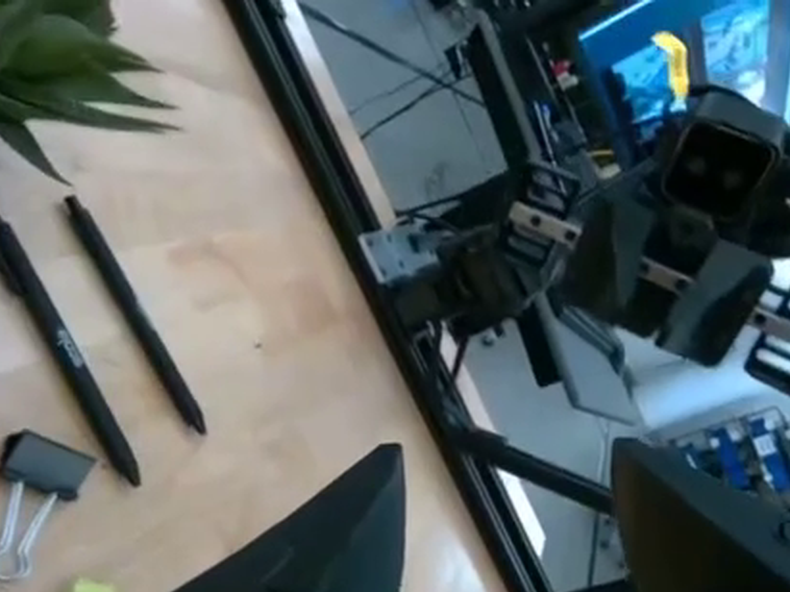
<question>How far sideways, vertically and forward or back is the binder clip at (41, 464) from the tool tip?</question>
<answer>0.17 meters left, 0.07 meters down and 0.12 meters forward</answer>
